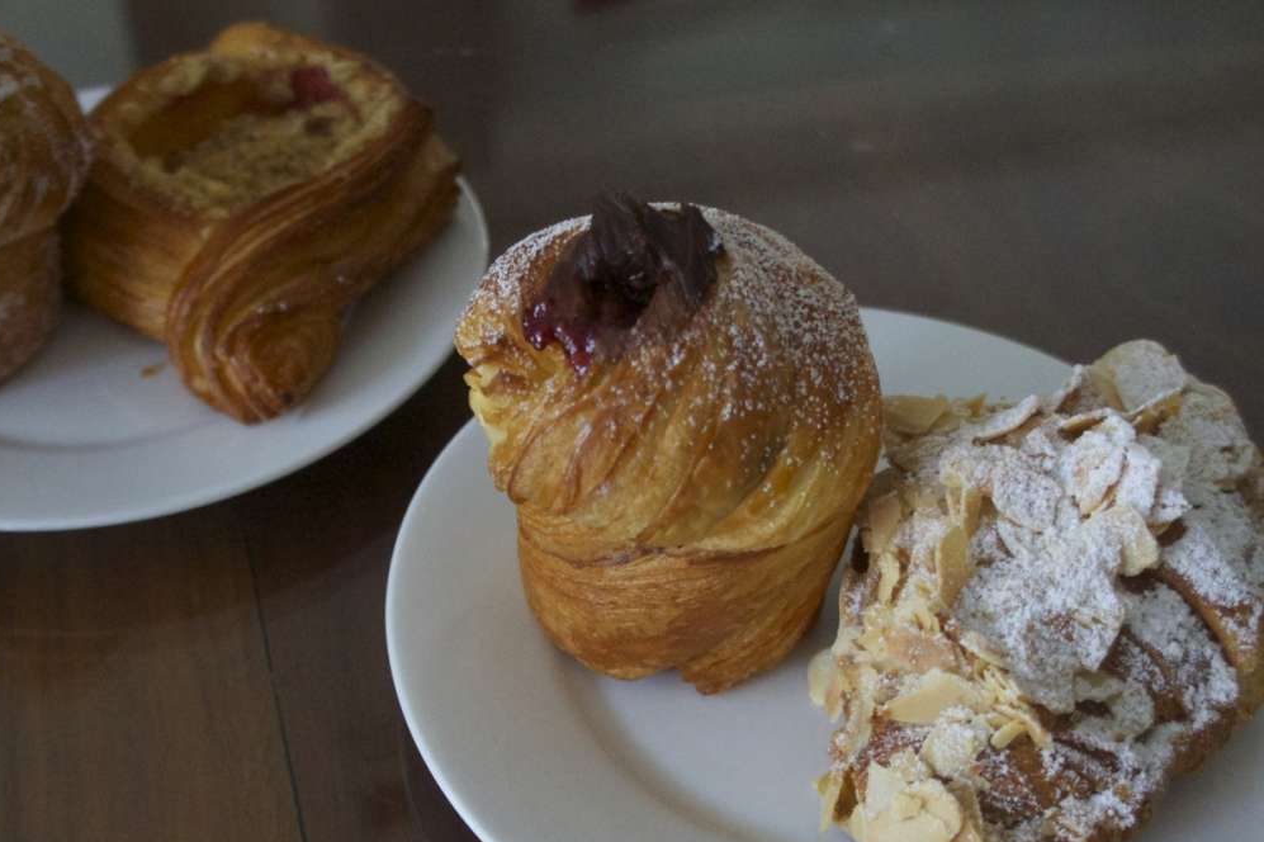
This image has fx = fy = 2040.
**Estimate the camera's range to the spot at (x=178, y=708).
1: 16.5 inches
2: 9.4 inches**
1

**Tell me the distance between the pastry with jam center at (x=671, y=434) and the chocolate ganache topping at (x=623, y=279).
1: 1.2 inches
2: 0.6 inches**
1

**Give me the range from the camera to the chocolate ganache topping at (x=623, y=279).
1: 14.4 inches
2: 24.8 inches**
1

